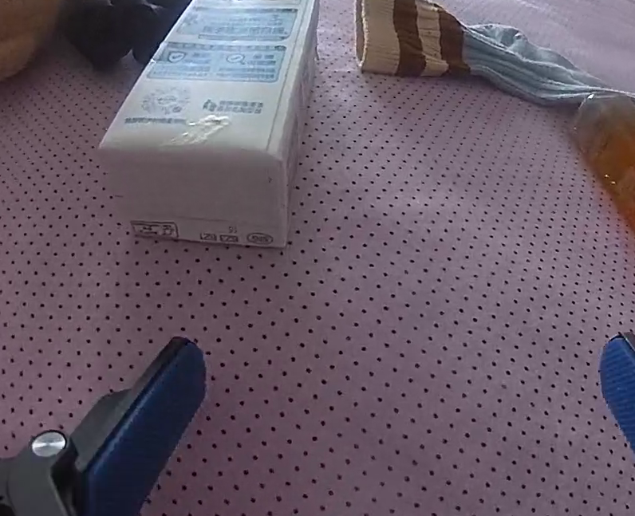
1. Estimate the distance between the camera and the spot at pixel column 394, row 277. (Unit: mm)
149 mm.
2. Range to the spot at pixel column 25, row 415 (mm)?
113 mm.
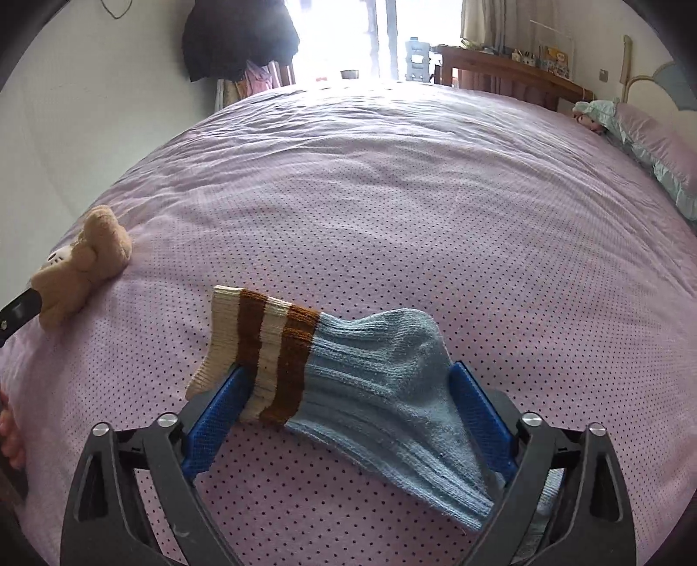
3. Estimate the distance between the camera and the spot at pixel column 441, row 213. (Unit: mm)
187 mm.
4. Range to the spot at pixel column 525, row 114 (mm)?
524 mm.
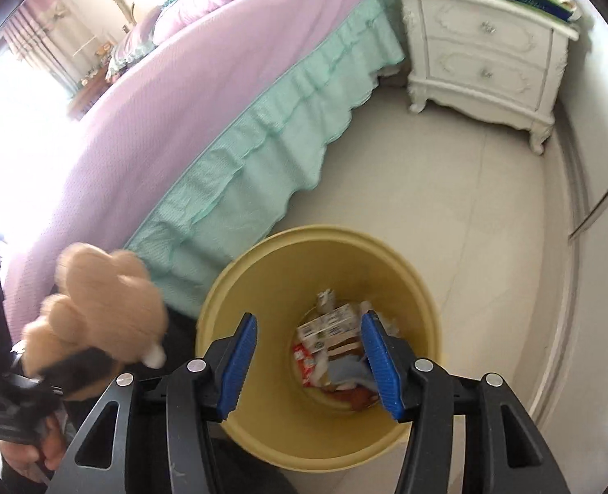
5. Estimate the distance between the camera and the spot at pixel column 518, row 180. (Unit: mm)
485 mm.
6. Range to the spot at pixel column 305, row 147 (mm)?
482 mm.
